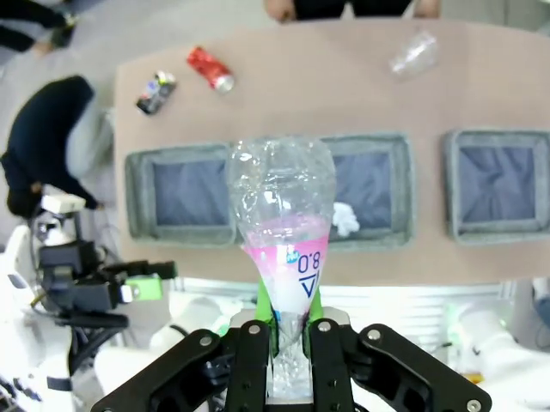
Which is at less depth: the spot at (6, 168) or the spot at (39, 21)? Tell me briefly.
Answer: The spot at (6, 168) is closer.
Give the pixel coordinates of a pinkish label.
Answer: (294, 268)
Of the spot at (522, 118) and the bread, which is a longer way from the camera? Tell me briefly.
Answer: I don't see the bread anywhere in the frame.
